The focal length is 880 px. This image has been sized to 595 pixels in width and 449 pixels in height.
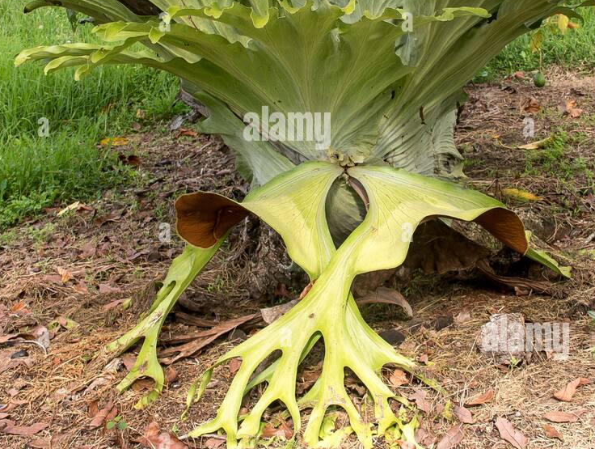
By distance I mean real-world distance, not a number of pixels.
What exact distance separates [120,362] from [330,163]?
0.99 meters

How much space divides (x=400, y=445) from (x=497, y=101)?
3238 millimetres

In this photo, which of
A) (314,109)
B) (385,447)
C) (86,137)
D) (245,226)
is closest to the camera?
(385,447)

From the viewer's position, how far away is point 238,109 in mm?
3168

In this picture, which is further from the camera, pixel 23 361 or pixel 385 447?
pixel 23 361

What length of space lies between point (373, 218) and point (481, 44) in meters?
0.80

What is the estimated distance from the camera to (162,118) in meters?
5.67

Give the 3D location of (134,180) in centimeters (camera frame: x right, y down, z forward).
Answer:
(-89, -24, 482)

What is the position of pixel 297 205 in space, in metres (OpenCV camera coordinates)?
(0.00, -0.06, 2.89)

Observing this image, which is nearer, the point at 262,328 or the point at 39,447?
the point at 39,447

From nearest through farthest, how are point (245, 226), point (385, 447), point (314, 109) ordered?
point (385, 447) → point (314, 109) → point (245, 226)

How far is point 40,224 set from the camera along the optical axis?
4397 millimetres

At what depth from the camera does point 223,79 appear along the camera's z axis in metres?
3.02

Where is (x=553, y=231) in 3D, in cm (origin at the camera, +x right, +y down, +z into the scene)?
(99, 3, 345)

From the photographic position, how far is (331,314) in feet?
8.87

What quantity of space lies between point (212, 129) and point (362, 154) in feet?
2.16

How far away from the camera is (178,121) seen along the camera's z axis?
218 inches

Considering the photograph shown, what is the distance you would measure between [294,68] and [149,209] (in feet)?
6.08

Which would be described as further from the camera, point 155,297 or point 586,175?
point 586,175

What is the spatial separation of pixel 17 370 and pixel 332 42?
161 cm

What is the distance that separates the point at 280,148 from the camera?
10.4ft

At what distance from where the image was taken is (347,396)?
260 cm

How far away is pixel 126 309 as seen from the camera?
3.43 m
